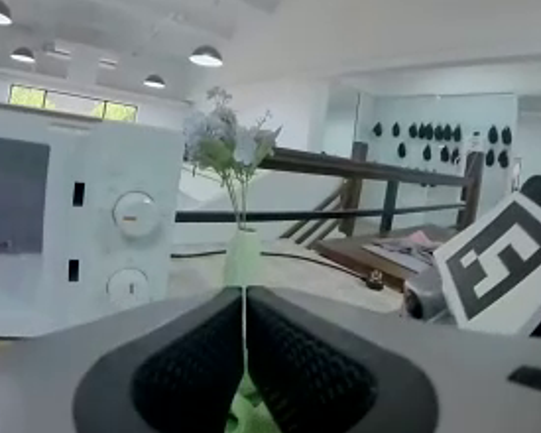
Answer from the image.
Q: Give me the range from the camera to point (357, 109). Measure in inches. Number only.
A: 197.7
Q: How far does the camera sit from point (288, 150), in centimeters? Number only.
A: 99.4
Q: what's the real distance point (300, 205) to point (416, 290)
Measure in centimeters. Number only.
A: 315.2
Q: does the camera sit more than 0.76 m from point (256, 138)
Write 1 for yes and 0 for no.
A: 0
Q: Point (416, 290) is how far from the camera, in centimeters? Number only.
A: 16.2
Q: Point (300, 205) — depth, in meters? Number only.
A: 3.301
